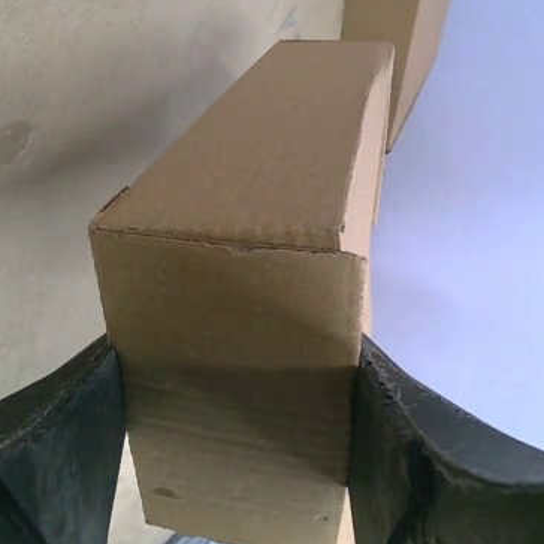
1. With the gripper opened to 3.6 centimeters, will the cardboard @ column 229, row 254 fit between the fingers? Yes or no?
no
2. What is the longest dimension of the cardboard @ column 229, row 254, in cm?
It measures roughly 15.2 centimeters.
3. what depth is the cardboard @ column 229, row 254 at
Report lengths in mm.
The depth is 110 millimeters.
